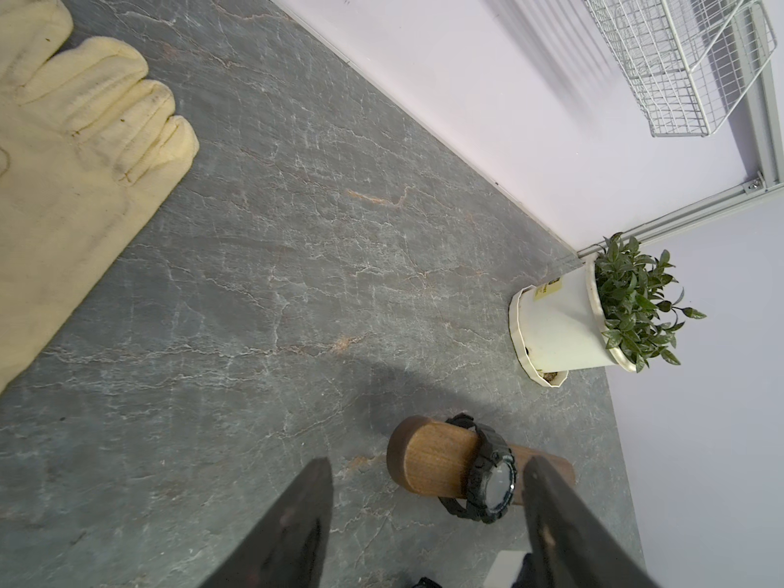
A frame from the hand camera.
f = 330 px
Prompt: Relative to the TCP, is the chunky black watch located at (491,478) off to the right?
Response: yes

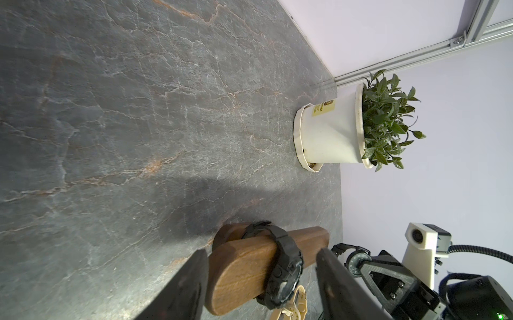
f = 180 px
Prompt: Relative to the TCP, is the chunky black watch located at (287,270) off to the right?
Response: yes

